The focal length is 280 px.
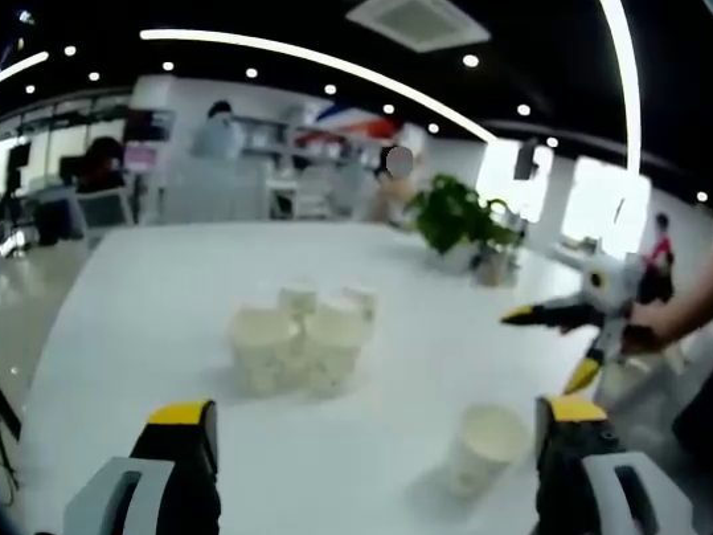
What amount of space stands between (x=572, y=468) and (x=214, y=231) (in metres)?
1.034

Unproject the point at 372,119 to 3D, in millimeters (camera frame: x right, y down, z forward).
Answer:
(306, -3118, 5371)

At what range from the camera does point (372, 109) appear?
529.3 centimetres

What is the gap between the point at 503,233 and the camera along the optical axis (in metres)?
0.780

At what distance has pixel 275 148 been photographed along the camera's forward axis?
455.1 centimetres

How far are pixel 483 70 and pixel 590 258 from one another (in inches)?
157.19

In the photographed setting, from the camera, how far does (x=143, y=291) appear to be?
0.435 meters

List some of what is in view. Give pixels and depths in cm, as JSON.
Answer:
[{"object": "lone white paper cup", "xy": [487, 446], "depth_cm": 17.3}, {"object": "potted green plant", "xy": [466, 221], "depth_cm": 77.6}, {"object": "white table", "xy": [155, 301], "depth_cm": 41.6}]

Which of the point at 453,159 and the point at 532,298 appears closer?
the point at 532,298

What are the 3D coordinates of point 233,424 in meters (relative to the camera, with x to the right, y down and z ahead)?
(-0.131, 0.161, 0.240)

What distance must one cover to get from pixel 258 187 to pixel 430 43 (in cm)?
232.1

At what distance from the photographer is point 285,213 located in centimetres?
278.6

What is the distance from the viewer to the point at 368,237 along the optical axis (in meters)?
1.147

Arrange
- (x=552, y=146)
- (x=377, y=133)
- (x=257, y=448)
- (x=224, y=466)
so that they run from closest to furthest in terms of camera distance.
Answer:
(x=224, y=466)
(x=257, y=448)
(x=552, y=146)
(x=377, y=133)

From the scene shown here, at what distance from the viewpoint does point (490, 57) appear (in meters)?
2.455

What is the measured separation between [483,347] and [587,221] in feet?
16.808

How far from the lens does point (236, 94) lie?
12.586ft

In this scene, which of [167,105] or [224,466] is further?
[167,105]
